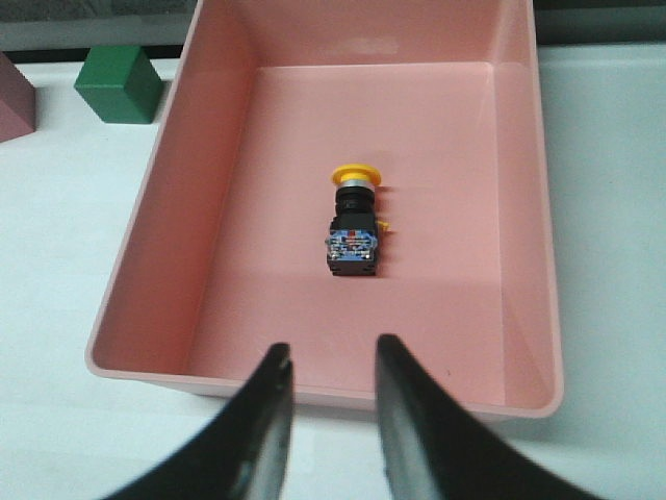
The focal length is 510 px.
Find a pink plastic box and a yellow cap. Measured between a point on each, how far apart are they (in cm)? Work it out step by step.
Pink plastic box: pixel (292, 89), depth ≈ 46.6 cm
Yellow cap: pixel (352, 171), depth ≈ 37.5 cm
Gap in the image plane ≈ 10.0 cm
Depth gap = 46.6 − 37.5 = 9.1 cm
Straight-line distance = √(gap in the image plane² + depth gap²) = √(10.0² + 9.1²) = 13.5 cm
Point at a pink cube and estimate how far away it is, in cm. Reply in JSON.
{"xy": [17, 93], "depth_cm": 48.0}
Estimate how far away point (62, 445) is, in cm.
35.2
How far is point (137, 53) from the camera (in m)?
0.450
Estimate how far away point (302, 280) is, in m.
0.378
